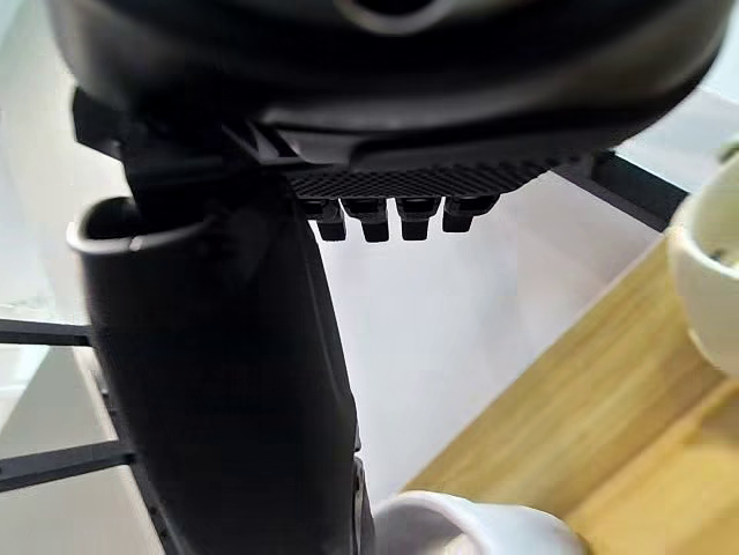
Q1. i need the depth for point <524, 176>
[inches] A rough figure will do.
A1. 3 inches

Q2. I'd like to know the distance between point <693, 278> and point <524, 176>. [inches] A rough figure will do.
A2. 4 inches

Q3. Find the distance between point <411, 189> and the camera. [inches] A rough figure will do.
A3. 3 inches

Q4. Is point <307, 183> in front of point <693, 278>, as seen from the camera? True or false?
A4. True

